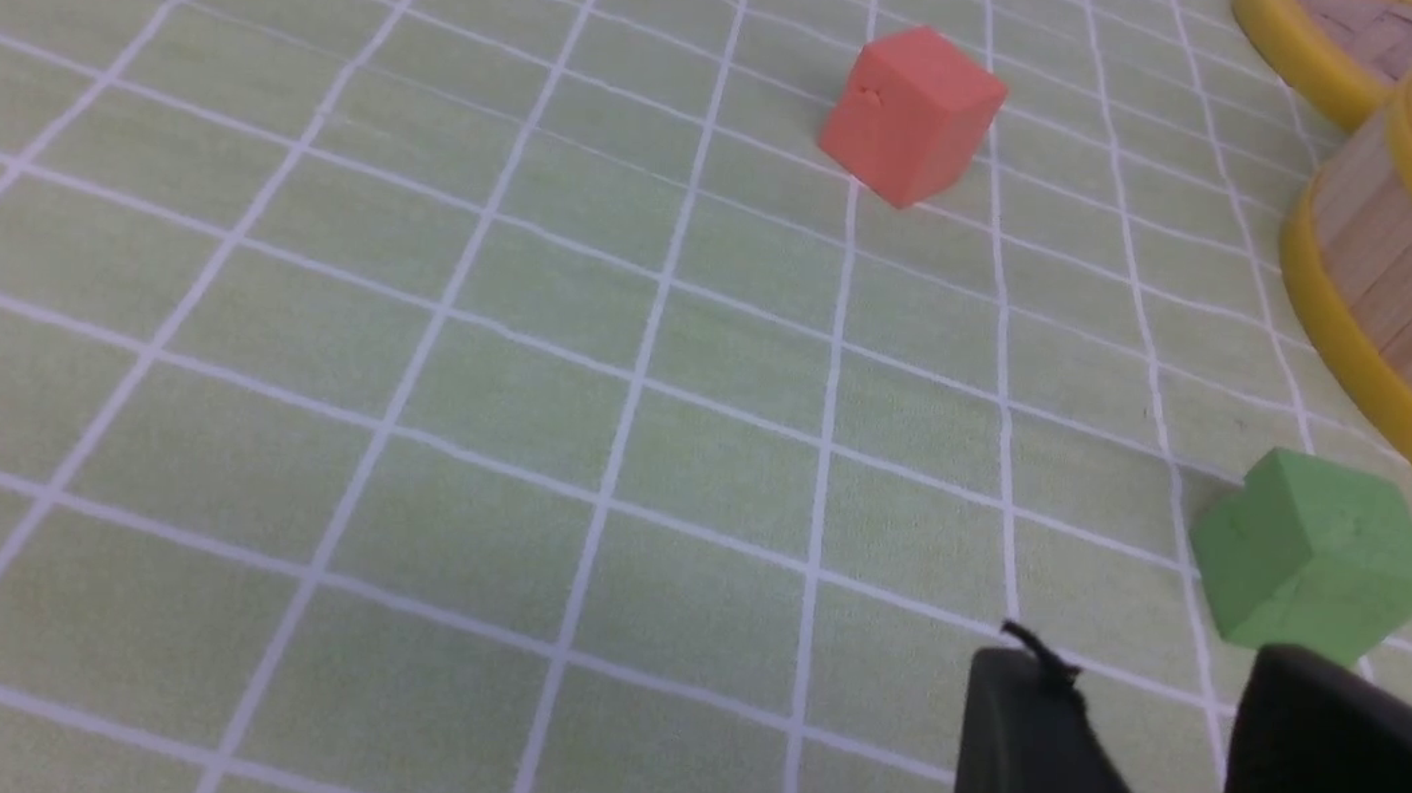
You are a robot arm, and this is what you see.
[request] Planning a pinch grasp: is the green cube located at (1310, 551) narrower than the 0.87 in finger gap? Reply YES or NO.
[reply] NO
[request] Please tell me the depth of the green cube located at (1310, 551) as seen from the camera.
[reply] Close to 28.1 cm.
